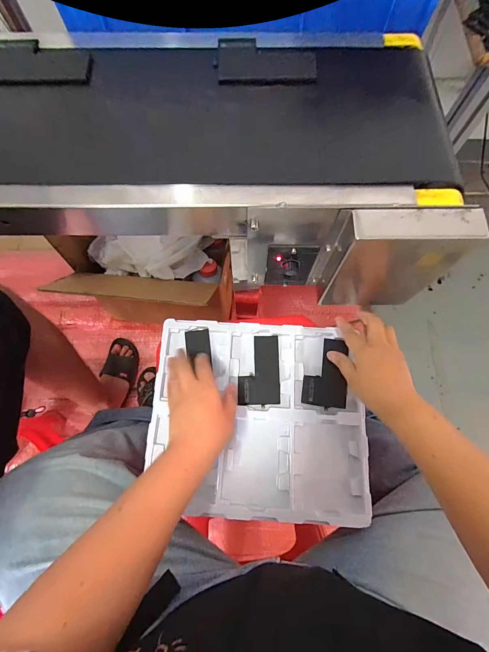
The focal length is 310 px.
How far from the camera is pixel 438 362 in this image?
3.386ft

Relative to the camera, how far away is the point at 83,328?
1012 mm

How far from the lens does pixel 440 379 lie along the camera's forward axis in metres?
1.022

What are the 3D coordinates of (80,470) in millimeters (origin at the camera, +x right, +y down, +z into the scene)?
(-226, 199, 430)

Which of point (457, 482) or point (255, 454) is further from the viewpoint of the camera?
point (255, 454)

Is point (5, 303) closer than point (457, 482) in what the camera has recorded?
No

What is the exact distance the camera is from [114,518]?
0.880 ft

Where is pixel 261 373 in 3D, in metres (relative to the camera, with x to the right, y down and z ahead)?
(0.027, 0.075, 0.492)

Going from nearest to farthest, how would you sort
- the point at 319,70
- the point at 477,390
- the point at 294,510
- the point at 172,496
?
the point at 172,496, the point at 319,70, the point at 294,510, the point at 477,390

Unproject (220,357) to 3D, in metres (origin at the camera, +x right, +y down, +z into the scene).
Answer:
(-0.038, 0.051, 0.497)

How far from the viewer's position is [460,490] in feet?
0.975

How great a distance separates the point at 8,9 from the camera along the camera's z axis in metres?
0.562

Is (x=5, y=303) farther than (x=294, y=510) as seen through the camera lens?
Yes

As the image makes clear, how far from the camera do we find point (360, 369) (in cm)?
38.6

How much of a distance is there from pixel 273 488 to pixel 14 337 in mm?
505

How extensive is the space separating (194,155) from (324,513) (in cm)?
49.6

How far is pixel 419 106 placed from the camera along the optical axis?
1.108ft

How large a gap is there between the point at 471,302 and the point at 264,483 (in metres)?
1.034

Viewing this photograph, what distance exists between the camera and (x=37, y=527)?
376mm

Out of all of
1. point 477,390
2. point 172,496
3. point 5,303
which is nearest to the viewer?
point 172,496

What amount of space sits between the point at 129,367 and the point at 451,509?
89.9 cm

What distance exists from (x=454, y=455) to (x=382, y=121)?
36.3cm

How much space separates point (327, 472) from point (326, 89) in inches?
19.28
